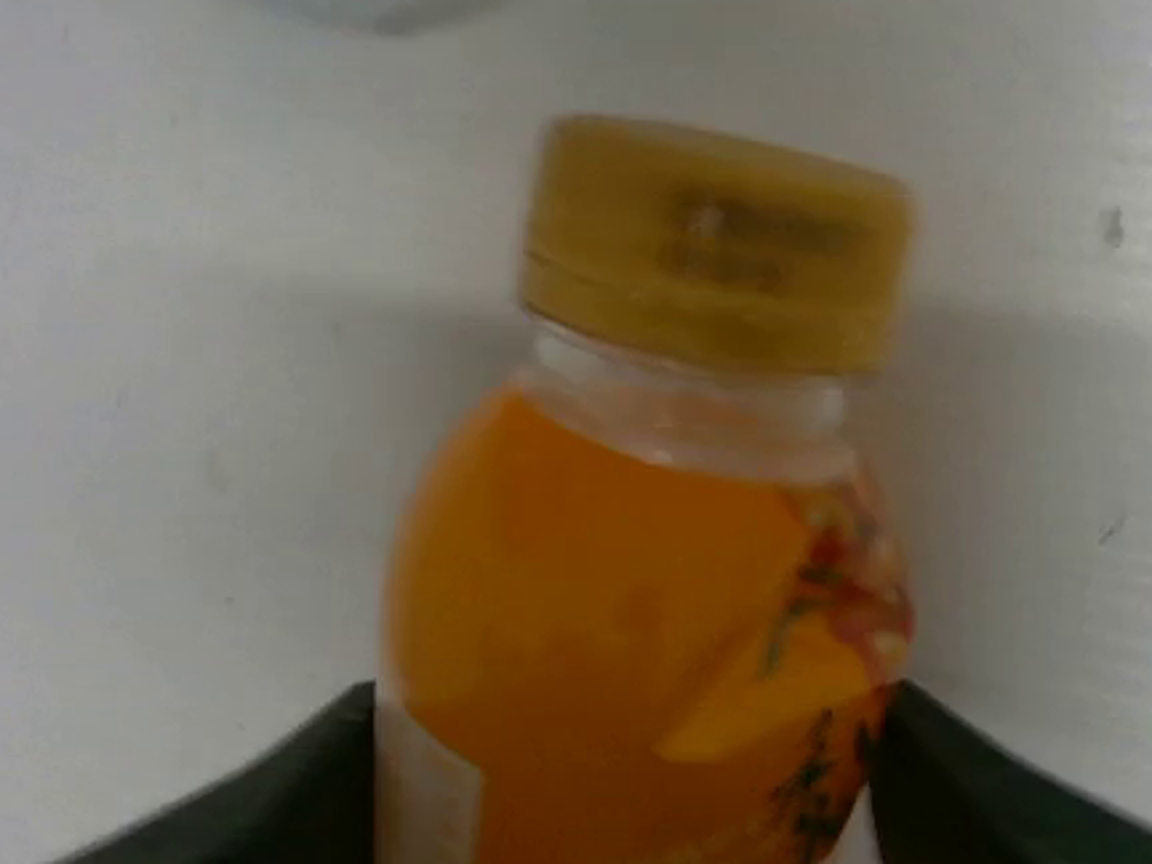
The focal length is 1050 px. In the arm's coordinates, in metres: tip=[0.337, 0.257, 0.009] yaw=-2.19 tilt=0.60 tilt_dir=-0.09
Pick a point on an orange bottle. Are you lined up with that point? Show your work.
Orange bottle: pixel (630, 697)
Spot straight below the gripper: (628, 707)
Gap right in the picture ≈ 0.015 m
Gap up in the picture ≈ 0.023 m
Picture right, in the arm's axes = (cos(yaw), sin(yaw)) = (cos(-2.19), sin(-2.19)) = (-0.580, -0.814)
Picture up, in the arm's axes = (-sin(yaw), cos(yaw)) = (0.814, -0.580)
Move = gap right × picture right + gap up × picture up = 0.015 × (-0.580, -0.814) + 0.023 × (0.814, -0.580) = (0.010, -0.026) m
New position = tip + move = (0.337, 0.257) + (0.010, -0.026) = (0.347, 0.231) m
Distance to move = √(0.010² + (-0.026)²) = 0.028 m
Lined up (within 0.02 m)? 0.028 ≥ 0.02, so no
